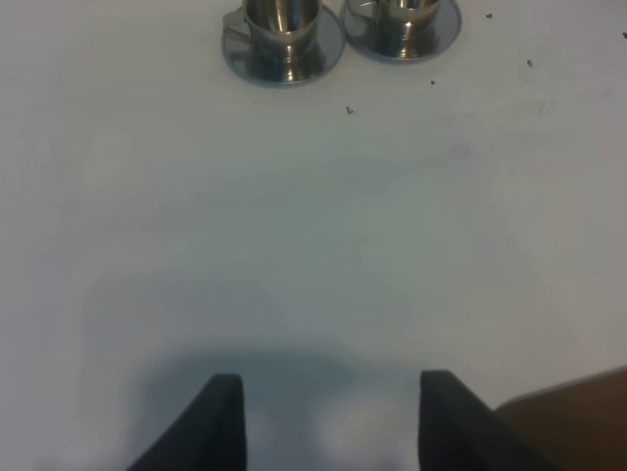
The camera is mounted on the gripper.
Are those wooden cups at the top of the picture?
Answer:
No, the cups at the top are shiny metal.
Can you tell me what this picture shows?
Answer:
Two shiny cups on saucers sit at the far side of a pale tabletop, with two dark gripper fingers in the foreground and a brown area at the lower right.
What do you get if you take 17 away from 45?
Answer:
28
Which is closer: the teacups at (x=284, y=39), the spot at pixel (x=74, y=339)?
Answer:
The spot at pixel (x=74, y=339).
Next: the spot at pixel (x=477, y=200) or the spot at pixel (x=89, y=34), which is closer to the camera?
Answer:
The spot at pixel (x=477, y=200).
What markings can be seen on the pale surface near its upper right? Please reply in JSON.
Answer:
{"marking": "small scattered specks", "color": "dark"}
